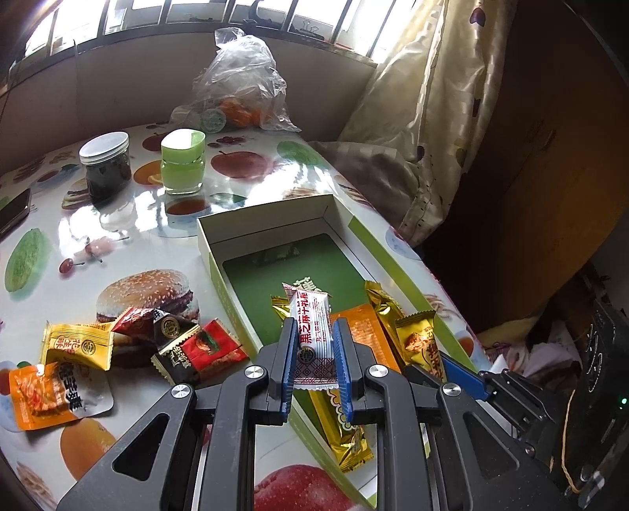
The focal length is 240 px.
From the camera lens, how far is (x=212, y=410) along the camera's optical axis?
0.064m

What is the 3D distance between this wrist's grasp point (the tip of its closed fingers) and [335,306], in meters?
0.079

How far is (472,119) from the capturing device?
1.418 ft

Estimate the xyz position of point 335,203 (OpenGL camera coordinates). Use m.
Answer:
(0.024, 0.065, -0.256)

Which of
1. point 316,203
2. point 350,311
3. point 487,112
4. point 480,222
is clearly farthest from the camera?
point 480,222

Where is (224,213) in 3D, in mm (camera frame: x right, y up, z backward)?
(-74, 43, -190)

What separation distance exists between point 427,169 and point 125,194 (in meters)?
0.608

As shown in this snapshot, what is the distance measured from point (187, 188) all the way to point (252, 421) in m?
0.253

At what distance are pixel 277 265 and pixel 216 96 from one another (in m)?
0.334

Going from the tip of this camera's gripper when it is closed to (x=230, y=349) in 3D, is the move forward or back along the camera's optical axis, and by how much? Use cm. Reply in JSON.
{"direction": "forward", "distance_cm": 2.6}

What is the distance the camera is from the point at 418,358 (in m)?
0.145

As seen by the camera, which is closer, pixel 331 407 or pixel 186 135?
pixel 331 407

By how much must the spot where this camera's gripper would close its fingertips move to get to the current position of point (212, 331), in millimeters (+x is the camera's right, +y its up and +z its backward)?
(-72, -14, -29)

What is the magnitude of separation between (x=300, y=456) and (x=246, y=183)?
293mm

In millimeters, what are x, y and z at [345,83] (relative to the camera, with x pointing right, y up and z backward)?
(93, 503, -533)

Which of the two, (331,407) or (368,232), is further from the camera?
(368,232)

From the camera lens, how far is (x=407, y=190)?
58.6 cm

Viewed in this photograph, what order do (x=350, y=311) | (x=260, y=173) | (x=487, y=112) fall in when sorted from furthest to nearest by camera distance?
(x=487, y=112) > (x=260, y=173) > (x=350, y=311)

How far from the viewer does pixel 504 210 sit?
0.623 meters

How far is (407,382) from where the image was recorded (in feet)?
0.231

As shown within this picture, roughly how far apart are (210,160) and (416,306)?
1.055ft

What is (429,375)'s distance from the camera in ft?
0.437

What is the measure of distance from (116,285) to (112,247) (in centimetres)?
4.7

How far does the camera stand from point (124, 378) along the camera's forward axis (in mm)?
116

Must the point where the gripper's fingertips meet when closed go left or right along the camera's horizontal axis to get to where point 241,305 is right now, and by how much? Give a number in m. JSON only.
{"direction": "left", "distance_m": 0.055}

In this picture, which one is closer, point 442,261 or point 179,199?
point 179,199

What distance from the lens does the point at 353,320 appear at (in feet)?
0.638
